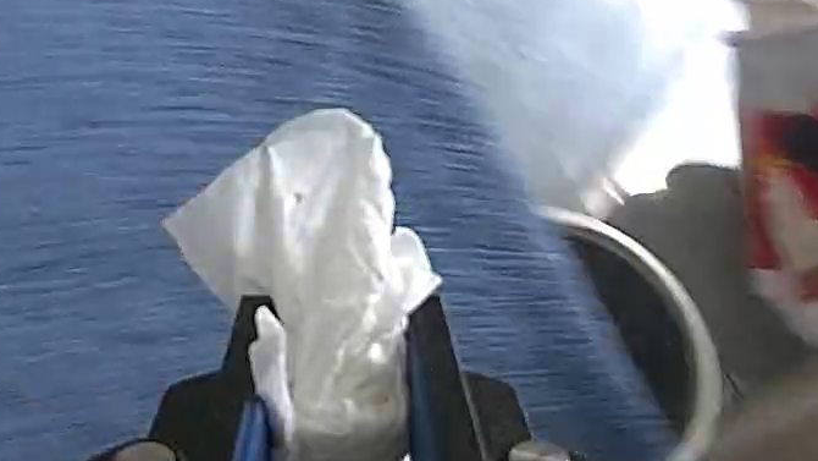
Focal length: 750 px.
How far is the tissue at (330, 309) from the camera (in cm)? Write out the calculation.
Actual span ≈ 2.9 cm
Opposite edges: (254, 341), (432, 268)
Span in pixels = √((432 - 254)² + (341 - 268)²) = 192 px
Distance = focal length × actual span / span in pixels = 750 × 2.9 / 192 = 11.3 cm
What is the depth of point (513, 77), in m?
1.112
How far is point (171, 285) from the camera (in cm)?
22.9
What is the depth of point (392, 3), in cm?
35.1
